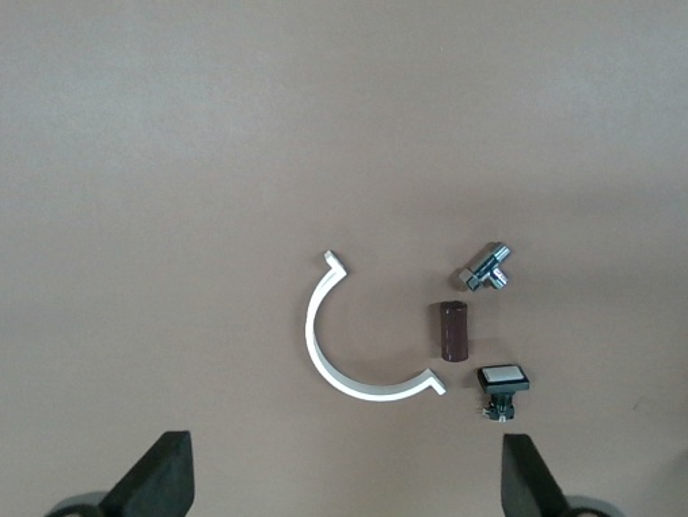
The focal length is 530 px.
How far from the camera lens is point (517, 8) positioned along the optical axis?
0.509 meters

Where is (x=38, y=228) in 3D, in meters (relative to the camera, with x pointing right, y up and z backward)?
(-0.306, 0.030, -0.549)

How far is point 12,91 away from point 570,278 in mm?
596

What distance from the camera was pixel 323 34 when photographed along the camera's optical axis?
0.513m

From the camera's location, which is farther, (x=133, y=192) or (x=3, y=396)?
(x=3, y=396)

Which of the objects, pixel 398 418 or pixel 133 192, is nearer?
pixel 133 192

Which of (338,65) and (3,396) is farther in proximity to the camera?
(3,396)

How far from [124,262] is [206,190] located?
11.5cm

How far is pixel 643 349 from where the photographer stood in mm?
587

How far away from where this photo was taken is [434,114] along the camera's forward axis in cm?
53.0

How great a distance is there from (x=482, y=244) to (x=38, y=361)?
1.610 feet

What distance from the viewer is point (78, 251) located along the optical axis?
55.5 cm

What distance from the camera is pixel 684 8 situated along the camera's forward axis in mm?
510

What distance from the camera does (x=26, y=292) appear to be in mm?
563

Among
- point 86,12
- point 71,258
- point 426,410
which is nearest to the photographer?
point 86,12

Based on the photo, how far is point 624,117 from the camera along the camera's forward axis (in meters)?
0.532

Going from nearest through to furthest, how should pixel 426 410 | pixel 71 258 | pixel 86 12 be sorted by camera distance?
1. pixel 86 12
2. pixel 71 258
3. pixel 426 410

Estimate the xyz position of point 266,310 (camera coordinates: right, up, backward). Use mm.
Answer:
(-82, -55, -571)

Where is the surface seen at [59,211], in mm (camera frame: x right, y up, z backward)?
(-285, 47, -546)

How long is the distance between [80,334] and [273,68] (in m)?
0.343

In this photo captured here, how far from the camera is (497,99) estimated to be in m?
0.527

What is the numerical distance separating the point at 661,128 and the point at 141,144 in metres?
0.536

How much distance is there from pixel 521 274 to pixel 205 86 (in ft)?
1.249
